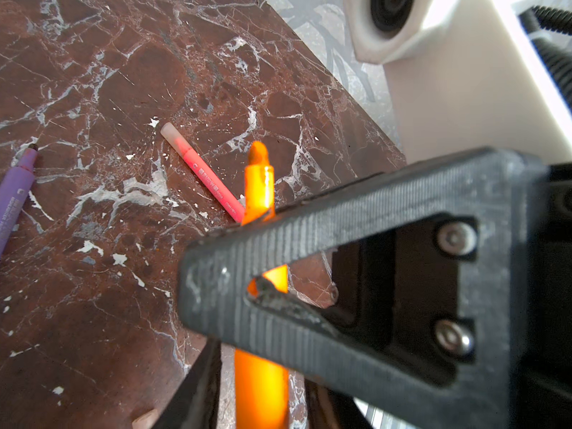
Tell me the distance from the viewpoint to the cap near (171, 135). 24.1 centimeters.
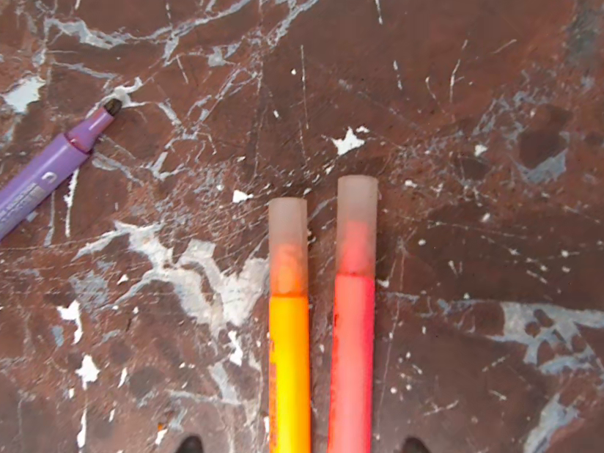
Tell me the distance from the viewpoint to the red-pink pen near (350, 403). 18.5 centimeters.
